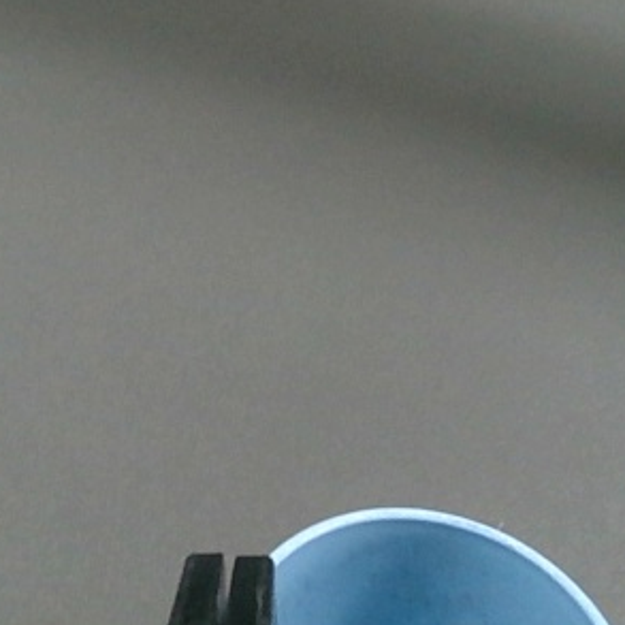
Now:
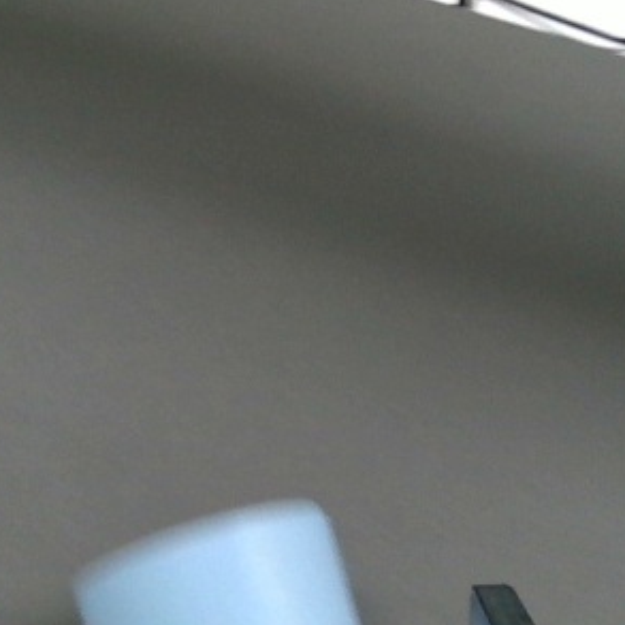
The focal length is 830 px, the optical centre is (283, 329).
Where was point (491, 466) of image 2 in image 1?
[422, 282]
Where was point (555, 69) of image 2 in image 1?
out of view
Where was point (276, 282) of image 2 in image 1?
[206, 122]
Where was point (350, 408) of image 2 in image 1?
[283, 232]
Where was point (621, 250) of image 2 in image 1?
[544, 97]
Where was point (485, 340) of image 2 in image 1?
[413, 173]
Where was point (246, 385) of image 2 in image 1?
[179, 212]
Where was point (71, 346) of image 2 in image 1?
[3, 178]
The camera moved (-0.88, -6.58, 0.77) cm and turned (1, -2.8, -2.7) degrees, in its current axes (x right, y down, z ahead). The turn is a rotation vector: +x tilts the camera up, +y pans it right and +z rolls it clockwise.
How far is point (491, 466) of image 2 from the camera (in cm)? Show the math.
In image 1: (422, 282)
Lens distortion: small
Without the rotation = (422, 282) rotated by (-1, 2.8, 2.7) degrees = (466, 304)
Shift in y = 304 - 466 = -162 px
Pixels from centre = 304 - 329 = -25 px
Depth = (focal length × move down - pixels from centre × move ahead) / shift = (830 × (-6.58) - (-25) × 0.77) / (-162) = (-5461.4 - (-19.25)) / (-162) = -5442.15 / (-162) = 33.6 cm
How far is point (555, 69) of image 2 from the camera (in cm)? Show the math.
In image 1: out of view, so can't triangulate
Depth by eye ≈ 47.3 cm
